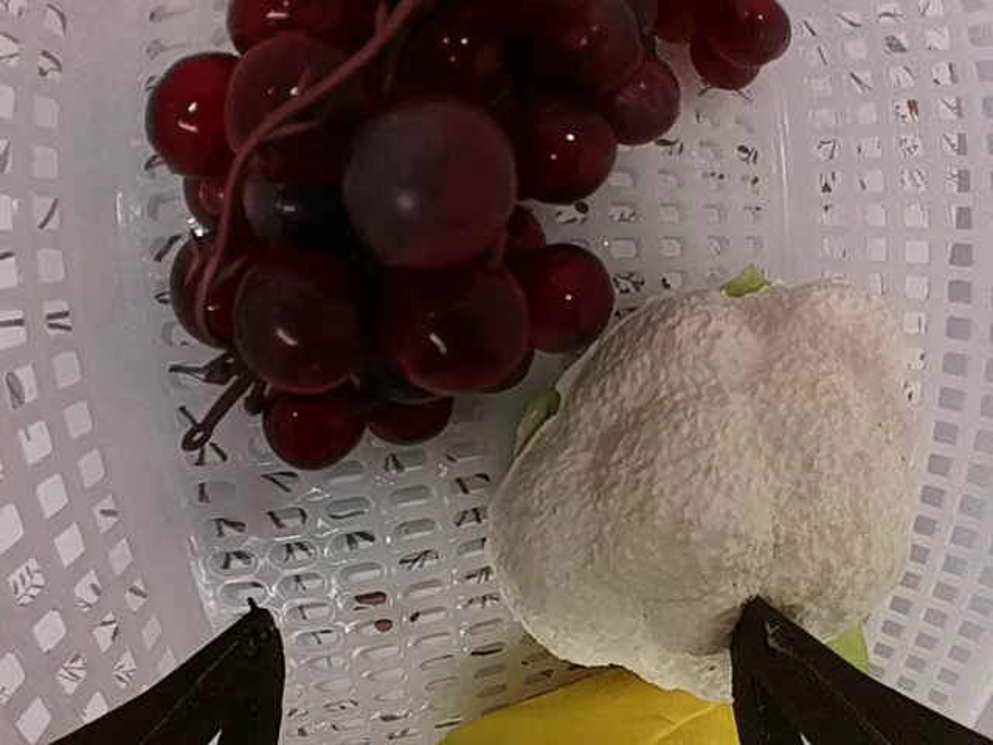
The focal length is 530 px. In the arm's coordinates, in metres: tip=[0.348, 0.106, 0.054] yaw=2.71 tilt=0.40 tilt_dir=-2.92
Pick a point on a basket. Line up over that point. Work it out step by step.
Basket: pixel (374, 635)
Spot straight below the gripper: (449, 535)
Error right in the picture ~ -0.024 m
Error up in the picture ~ -0.031 m
Picture right, in the arm's axes = (cos(yaw), sin(yaw)) = (cos(2.71), sin(2.71)) = (-0.908, 0.418)
Picture up, in the arm's axes = (-sin(yaw), cos(yaw)) = (-0.418, -0.908)
Move = error right * picture right + error up * picture up = -0.024 * (-0.908, 0.418) + (-0.031) * (-0.418, -0.908) = (0.035, 0.018) m
New position = tip + move = (0.348, 0.106) + (0.035, 0.018) = (0.383, 0.124) m
Distance to move = sqrt(0.035**2 + 0.018**2) = 0.039 m
Lined up before the move (within 0.02 m)? 0.039 >= 0.02, so no
